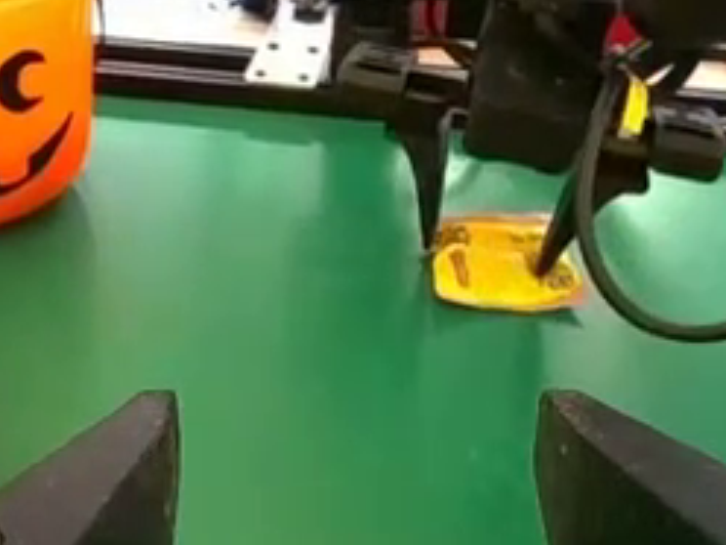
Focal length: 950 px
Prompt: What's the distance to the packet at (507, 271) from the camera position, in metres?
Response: About 0.498 metres.

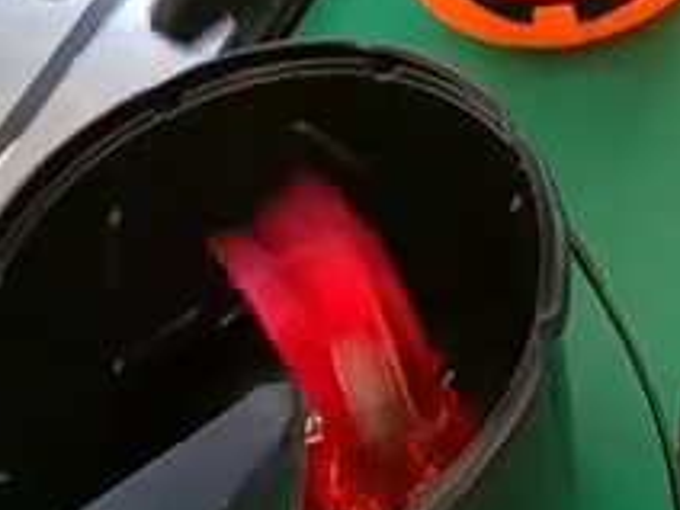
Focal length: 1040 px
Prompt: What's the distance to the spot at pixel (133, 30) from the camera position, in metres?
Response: About 2.161 metres.

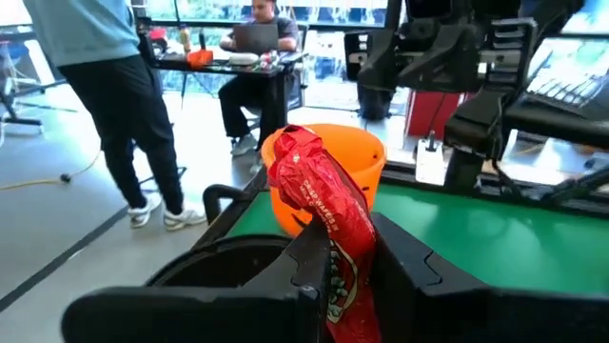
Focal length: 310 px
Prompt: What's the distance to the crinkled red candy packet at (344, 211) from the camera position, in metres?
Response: About 0.085 metres.

